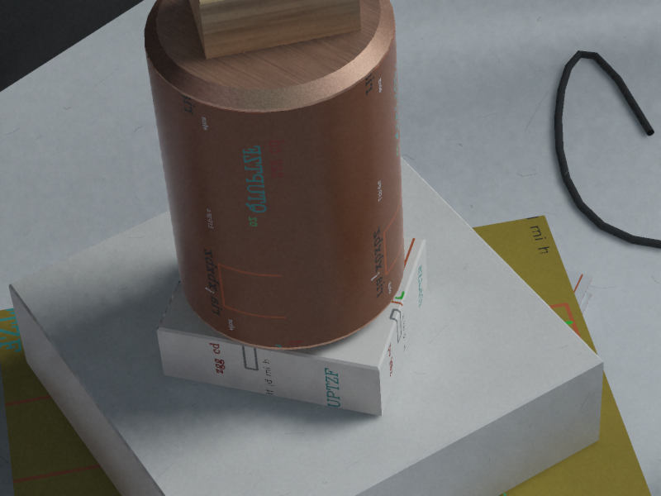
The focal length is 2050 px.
Q: Say how far the can located at [282, 177] is from point [410, 229]. Report lengths in cm. Number only.
A: 13.5
Q: For this image, determine the depth of point [126, 350]. Report lengths in cm. Number only.
A: 69.3
Q: How far does the camera sit from point [640, 31]? Report lengths in cm. Number only.
A: 89.4
Q: The can located at [282, 177] is how far from the camera? Report lengths in cm. Number only.
A: 59.8
Q: what depth is point [456, 253] at
Report lengths in cm. Number only.
A: 71.6
Q: Estimate the distance that separates point [456, 253] and point [640, 31]. Report lengths in cm. Number only.
A: 22.2
Q: From the camera's point of view, is point [135, 355] more than 100 cm away?
A: no
Q: Please report the distance between the lens and point [302, 390]. Report lengths in cm. Number only.
A: 66.8
